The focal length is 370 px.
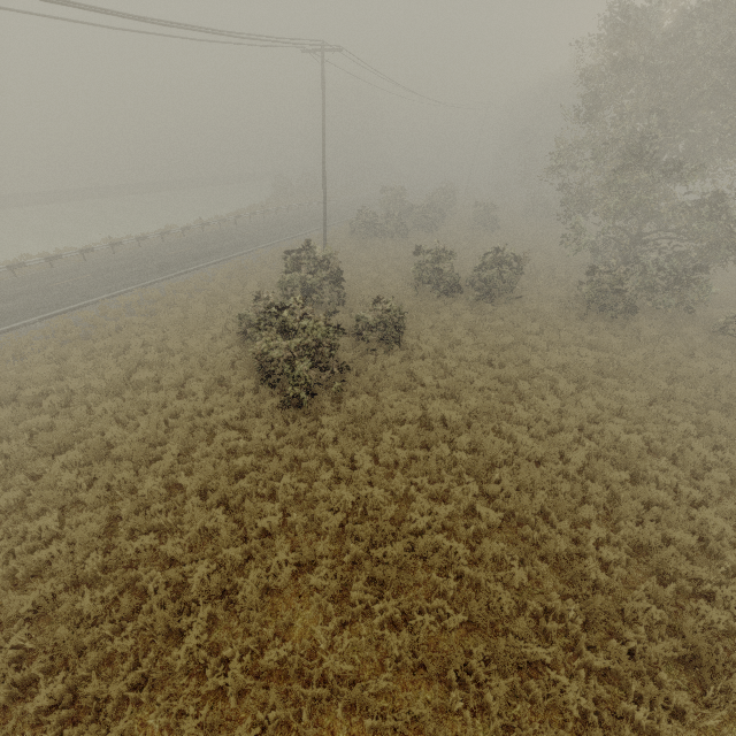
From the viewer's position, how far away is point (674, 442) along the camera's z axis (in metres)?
10.8

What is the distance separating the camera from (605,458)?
10.6 metres

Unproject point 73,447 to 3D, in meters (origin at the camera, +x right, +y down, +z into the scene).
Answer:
(-8.58, 2.32, 10.70)

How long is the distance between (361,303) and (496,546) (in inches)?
587

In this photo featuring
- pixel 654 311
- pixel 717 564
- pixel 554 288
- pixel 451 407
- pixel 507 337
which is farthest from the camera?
pixel 554 288

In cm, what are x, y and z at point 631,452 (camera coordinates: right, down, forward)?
(721, 231, 1005)

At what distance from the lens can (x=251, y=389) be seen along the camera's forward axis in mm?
13078

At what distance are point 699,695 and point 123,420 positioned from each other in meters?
14.8

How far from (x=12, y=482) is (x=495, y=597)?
11721 mm

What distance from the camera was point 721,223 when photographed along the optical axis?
16.2 meters

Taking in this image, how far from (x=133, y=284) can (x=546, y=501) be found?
75.3 ft

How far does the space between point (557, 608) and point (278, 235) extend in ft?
104

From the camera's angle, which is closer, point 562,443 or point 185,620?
point 185,620

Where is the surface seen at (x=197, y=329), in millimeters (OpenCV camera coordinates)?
(-7664, -1729, 16516)

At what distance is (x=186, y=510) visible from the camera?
8805 mm

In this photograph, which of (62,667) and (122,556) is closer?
(62,667)

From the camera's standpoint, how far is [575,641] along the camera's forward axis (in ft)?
22.5

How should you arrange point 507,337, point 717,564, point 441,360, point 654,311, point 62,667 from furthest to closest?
1. point 654,311
2. point 507,337
3. point 441,360
4. point 717,564
5. point 62,667

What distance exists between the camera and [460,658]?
643 cm

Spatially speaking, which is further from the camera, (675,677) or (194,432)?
(194,432)

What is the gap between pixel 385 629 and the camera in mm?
6559
